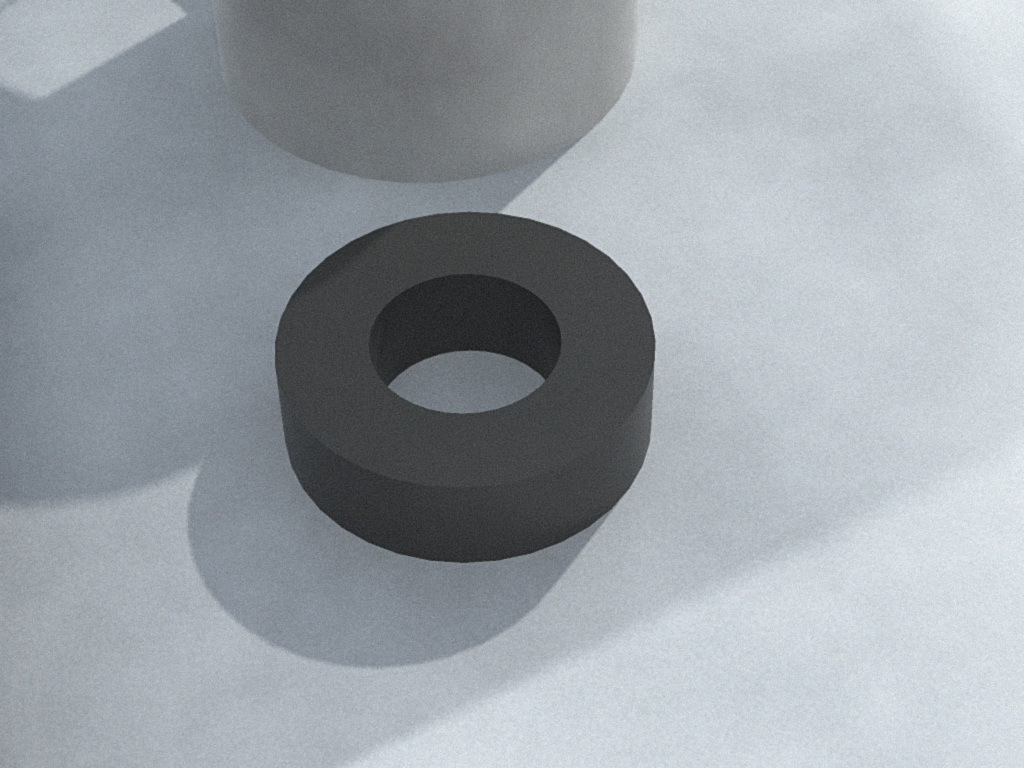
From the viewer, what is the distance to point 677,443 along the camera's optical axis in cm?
37.8

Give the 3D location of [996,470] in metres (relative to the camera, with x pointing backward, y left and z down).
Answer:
(-0.373, -0.081, 0.015)

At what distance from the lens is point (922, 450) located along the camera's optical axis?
37.6 centimetres

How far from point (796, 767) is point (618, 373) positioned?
71 mm

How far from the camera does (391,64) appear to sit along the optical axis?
0.402 metres

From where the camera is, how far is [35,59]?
450 millimetres

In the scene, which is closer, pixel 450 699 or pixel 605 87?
pixel 450 699

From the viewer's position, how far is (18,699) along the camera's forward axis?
34.4 centimetres

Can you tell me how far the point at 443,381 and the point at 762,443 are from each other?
5.7cm

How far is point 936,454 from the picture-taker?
376mm

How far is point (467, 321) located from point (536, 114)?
0.052 m

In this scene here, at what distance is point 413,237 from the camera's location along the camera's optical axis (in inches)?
15.18

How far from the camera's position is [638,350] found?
1.203 feet

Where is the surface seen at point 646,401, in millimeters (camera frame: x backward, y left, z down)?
(-364, -22, 3)

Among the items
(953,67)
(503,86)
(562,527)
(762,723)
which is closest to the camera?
(762,723)

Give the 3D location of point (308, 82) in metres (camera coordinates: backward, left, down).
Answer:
(-0.412, 0.038, -0.056)

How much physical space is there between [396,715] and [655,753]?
40 mm

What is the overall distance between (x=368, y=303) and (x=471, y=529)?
0.045m

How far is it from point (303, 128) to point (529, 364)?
70 mm

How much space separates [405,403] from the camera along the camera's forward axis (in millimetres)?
359

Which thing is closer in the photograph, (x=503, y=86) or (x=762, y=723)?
(x=762, y=723)

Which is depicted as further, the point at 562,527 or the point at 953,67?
the point at 953,67

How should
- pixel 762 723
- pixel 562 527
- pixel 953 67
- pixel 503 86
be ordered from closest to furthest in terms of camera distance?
pixel 762 723
pixel 562 527
pixel 503 86
pixel 953 67
